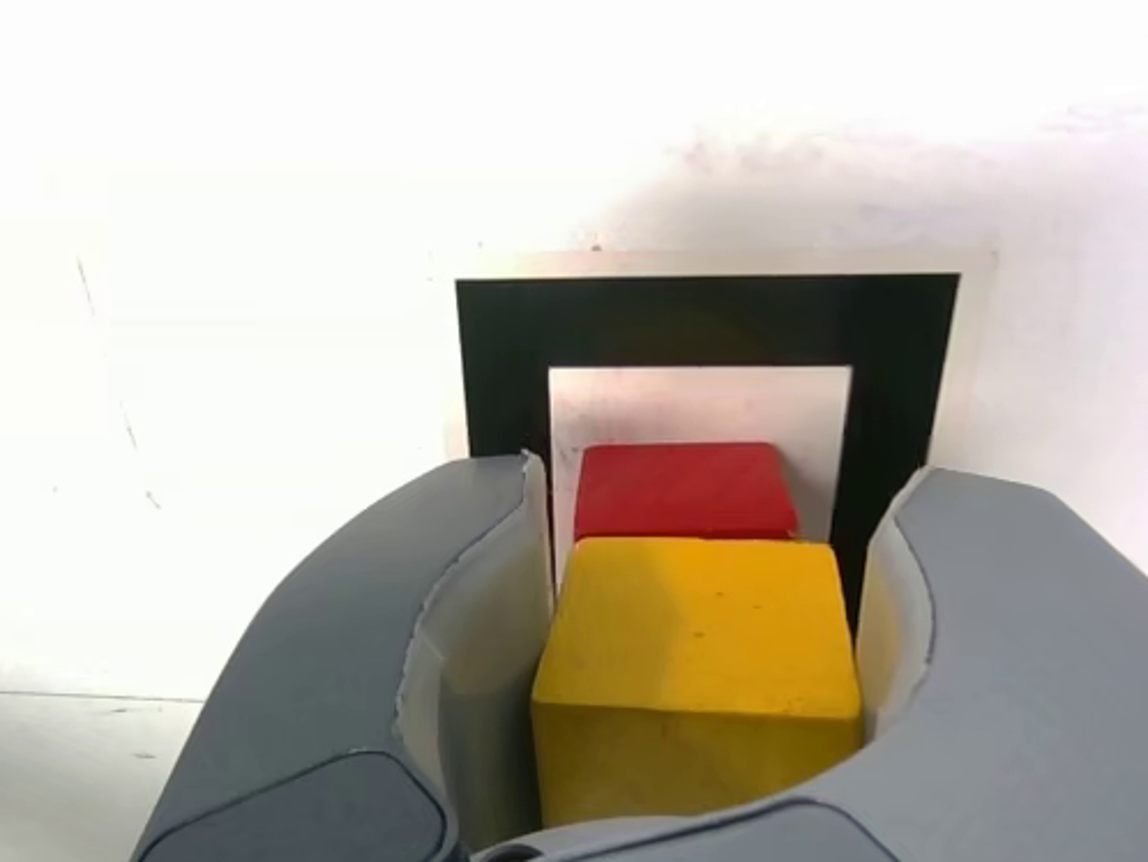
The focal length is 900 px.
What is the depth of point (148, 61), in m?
0.165
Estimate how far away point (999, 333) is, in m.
0.175
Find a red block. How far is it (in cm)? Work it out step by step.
Position in the image: (660, 489)
Opposite edges: (579, 490), (787, 490)
Apparent size = 787 - 579 = 208 px
Physical size ≈ 3.9 cm
Distance from the camera = focal length * physical size / apparent size = 900 * 3.9 / 208 = 16.9 cm
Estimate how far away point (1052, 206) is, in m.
0.163
